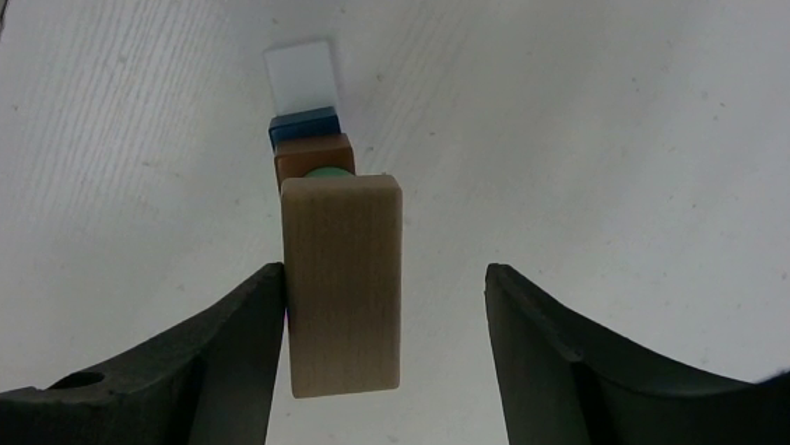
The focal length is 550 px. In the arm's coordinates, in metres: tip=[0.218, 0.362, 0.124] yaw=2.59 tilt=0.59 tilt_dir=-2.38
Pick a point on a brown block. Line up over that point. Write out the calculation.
Brown block: at (343, 221)
Spot straight below the gripper: (390, 261)
Gap right in the picture ≈ -0.013 m
Gap up in the picture ≈ 0.015 m
Picture right, in the arm's axes = (cos(yaw), sin(yaw)) = (cos(2.59), sin(2.59)) = (-0.852, 0.524)
Picture up, in the arm's axes = (-sin(yaw), cos(yaw)) = (-0.524, -0.852)
Move = gap right * picture right + gap up * picture up = -0.013 * (-0.852, 0.524) + 0.015 * (-0.524, -0.852) = (0.003, -0.020) m
New position = tip + move = (0.218, 0.362) + (0.003, -0.020) = (0.221, 0.342) m
Length of the move = sqrt(0.003^2 + (-0.020)^2) = 0.02022 m
Lined up before the move (within 0.02 m)? 0.02022 >= 0.02, so no
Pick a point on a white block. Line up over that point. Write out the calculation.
White block: at (302, 73)
Spot straight below the gripper: (390, 261)
Gap right in the picture ≈ -0.020 m
Gap up in the picture ≈ 0.038 m
Picture right, in the arm's axes = (cos(yaw), sin(yaw)) = (cos(2.59), sin(2.59)) = (-0.852, 0.524)
Picture up, in the arm's axes = (-sin(yaw), cos(yaw)) = (-0.524, -0.852)
Move = gap right * picture right + gap up * picture up = -0.020 * (-0.852, 0.524) + 0.038 * (-0.524, -0.852) = (-0.003, -0.043) m
New position = tip + move = (0.218, 0.362) + (-0.003, -0.043) = (0.215, 0.319) m
Length of the move = sqrt((-0.003)^2 + (-0.043)^2) = 0.043 m
Lined up before the move (within 0.02 m)? 0.043 >= 0.02, so no
